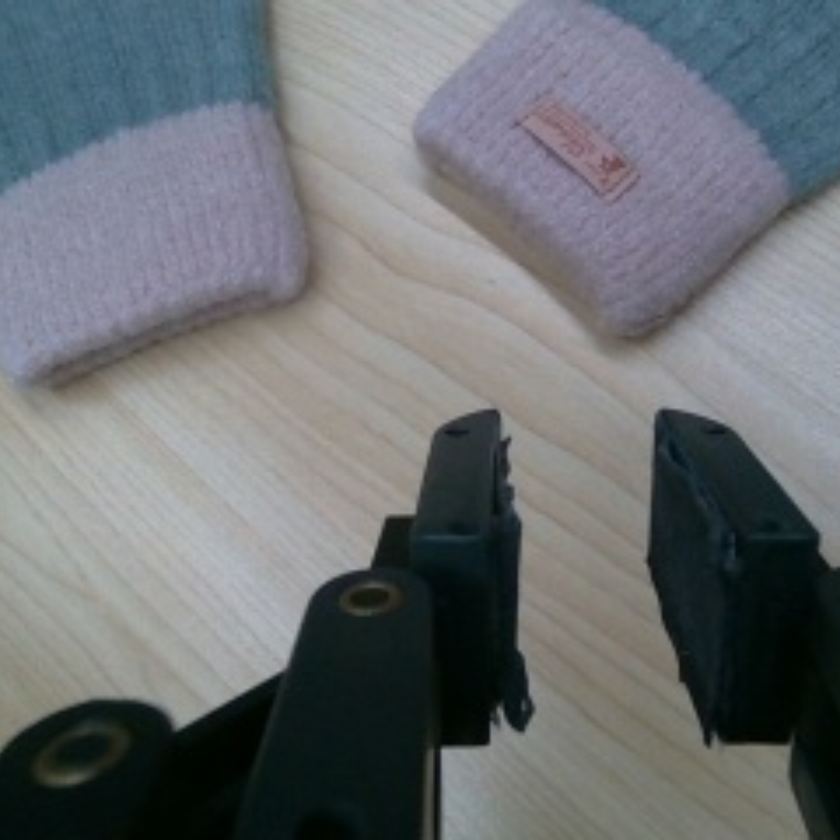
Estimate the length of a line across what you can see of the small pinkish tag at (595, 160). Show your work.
Real size: about 2.9 cm
Endpoints: (537, 109), (627, 188)
Size in pixels = sqrt((627 - 537)^2 + (188 - 109)^2) = 120 px
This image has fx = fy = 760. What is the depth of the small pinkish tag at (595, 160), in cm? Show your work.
Distance = focal length * real size / size in pixels = 760 * 2.9 / 120 = 18.4 cm
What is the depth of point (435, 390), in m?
0.184
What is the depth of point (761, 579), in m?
0.072
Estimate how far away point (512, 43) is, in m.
0.183
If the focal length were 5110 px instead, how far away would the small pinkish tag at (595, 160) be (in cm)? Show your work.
Distance = focal length * real size / size in pixels = 5110 * 2.9 / 120 = 123.5 cm
